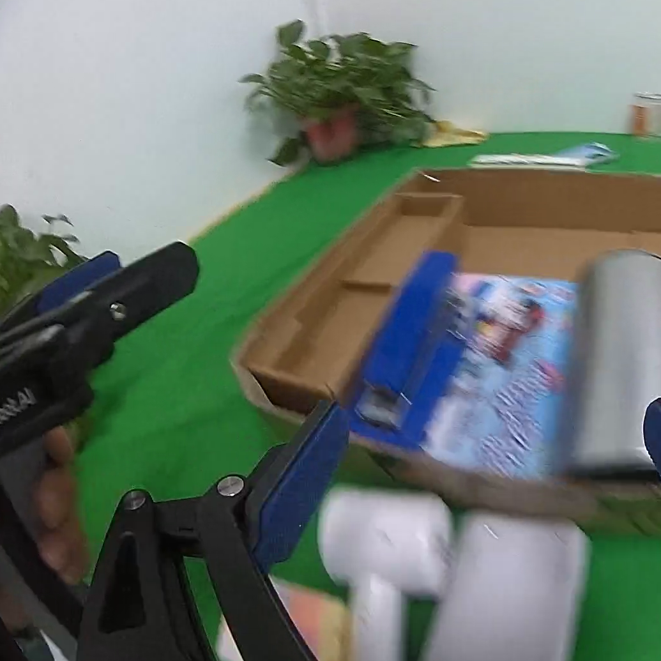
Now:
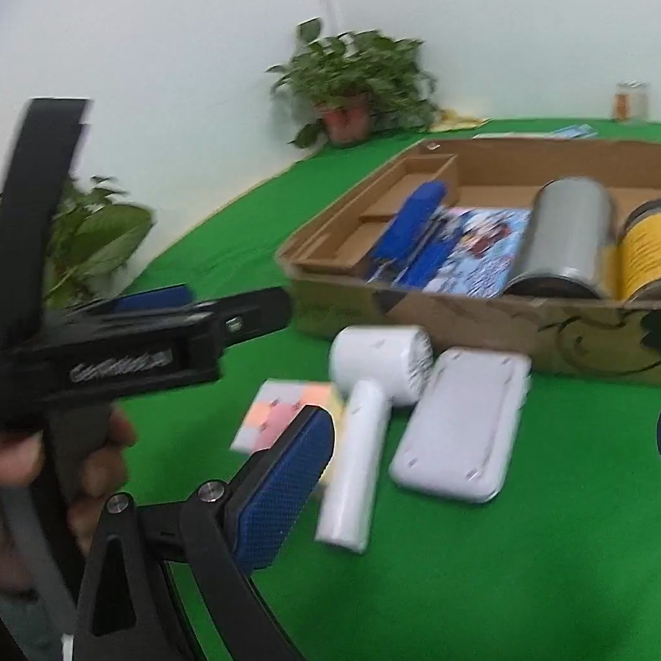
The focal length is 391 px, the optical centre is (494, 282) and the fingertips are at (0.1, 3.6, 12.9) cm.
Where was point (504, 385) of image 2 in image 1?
[559, 579]
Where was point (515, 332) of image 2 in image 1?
[567, 503]
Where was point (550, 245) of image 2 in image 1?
[621, 382]
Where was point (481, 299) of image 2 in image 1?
[525, 470]
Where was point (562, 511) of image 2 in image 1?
out of view
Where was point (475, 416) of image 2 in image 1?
[524, 625]
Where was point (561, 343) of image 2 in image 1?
[631, 513]
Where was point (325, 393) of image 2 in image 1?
[320, 600]
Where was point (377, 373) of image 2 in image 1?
[386, 568]
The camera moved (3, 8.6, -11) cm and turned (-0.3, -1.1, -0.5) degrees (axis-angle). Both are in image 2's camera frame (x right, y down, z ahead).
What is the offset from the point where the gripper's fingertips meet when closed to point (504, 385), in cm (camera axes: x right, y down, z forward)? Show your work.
In image 1: (559, 579)
Lens distortion: too large to triangulate
Estimated depth ≈ 27.1 cm
Right of the camera ≈ 0.8 cm
Down from the camera ≈ 7.3 cm
From the fingertips = (right, down, depth) − fingertips = (0.8, 7.3, 27.1) − (0.1, 3.6, 12.9) = (0.7, 3.7, 14.2) cm
Would the fingertips close on that exact spot? no
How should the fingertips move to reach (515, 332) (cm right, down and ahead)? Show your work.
In image 1: (567, 503)
Lens distortion: too large to triangulate
Estimated depth ≈ 28.9 cm
Right of the camera = (x − centre x) × depth ÷ focal length = (515 − 494) × 28.9 ÷ 391 = 1.6 cm
Down from the camera = (y − centre y) × depth ÷ focal length = (332 − 282) × 28.9 ÷ 391 = 3.7 cm
From the fingertips = (right, down, depth) − fingertips = (1.6, 3.7, 28.9) − (0.1, 3.6, 12.9) = (1.5, 0.1, 16.0) cm
Would the fingertips close on that exact spot? no
